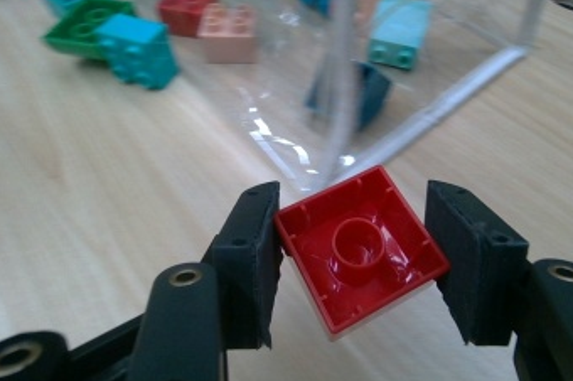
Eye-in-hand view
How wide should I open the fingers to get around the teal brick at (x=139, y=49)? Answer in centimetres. Looks like 3.5 cm.
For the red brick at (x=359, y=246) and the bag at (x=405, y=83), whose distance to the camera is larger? That would be the bag.
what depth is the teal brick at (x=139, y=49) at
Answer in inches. About 7.7 in.
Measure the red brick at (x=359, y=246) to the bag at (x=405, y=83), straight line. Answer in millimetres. Roughly 165 mm.
